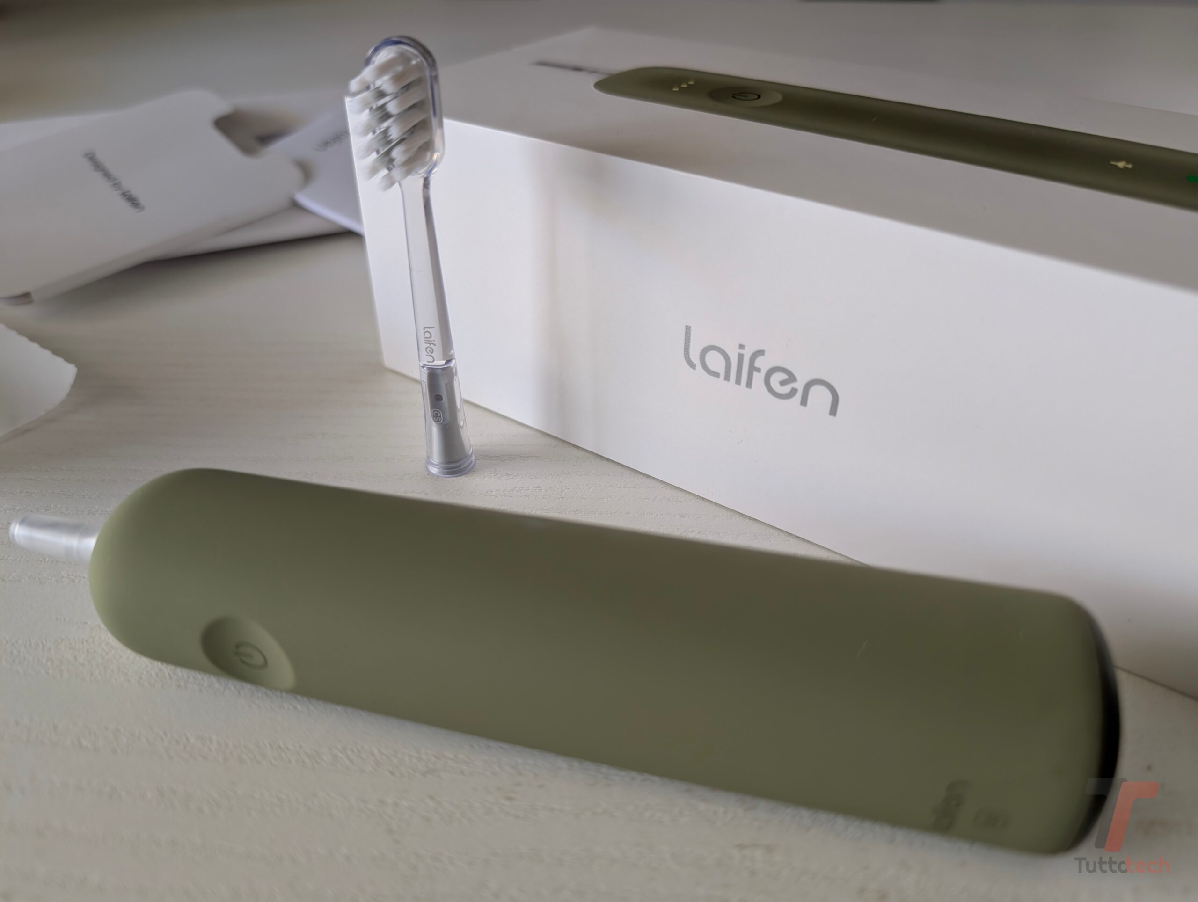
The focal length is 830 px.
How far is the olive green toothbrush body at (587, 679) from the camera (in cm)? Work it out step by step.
Endpoints: (49, 545), (1118, 722)
True span ~ 16.0 cm
Apparent span = sqrt((1118 - 49)**2 + (722 - 545)**2) = 1084 px
Distance = focal length * true span / apparent span = 830 * 16.0 / 1084 = 12.3 cm
